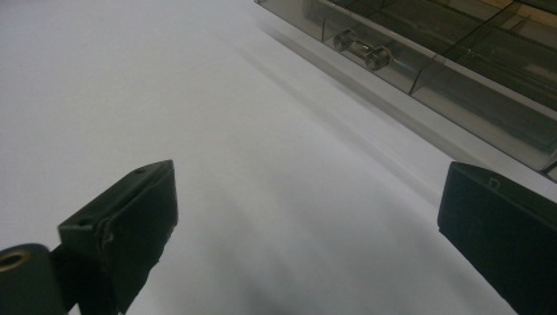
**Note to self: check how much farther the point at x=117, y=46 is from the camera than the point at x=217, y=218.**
0.10m

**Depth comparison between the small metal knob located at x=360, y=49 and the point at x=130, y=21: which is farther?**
the point at x=130, y=21

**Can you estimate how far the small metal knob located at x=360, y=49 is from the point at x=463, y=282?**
0.13m

